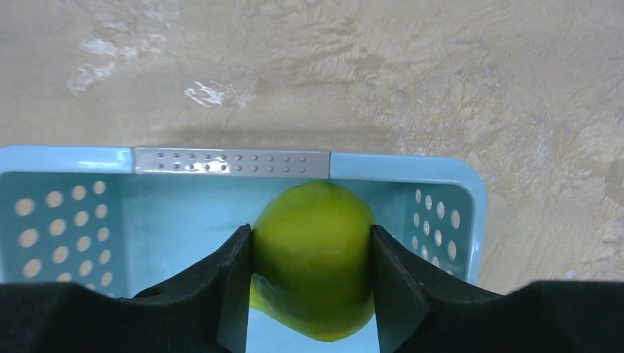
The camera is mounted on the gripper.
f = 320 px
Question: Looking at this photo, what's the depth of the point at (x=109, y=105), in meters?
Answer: 0.206

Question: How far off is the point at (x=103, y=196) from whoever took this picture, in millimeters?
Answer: 196

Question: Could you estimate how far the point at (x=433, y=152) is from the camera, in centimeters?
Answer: 21.3

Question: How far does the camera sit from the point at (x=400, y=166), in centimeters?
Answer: 12.9

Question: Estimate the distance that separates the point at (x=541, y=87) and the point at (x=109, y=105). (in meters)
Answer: 0.283

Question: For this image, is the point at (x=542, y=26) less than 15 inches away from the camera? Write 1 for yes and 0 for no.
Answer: 1

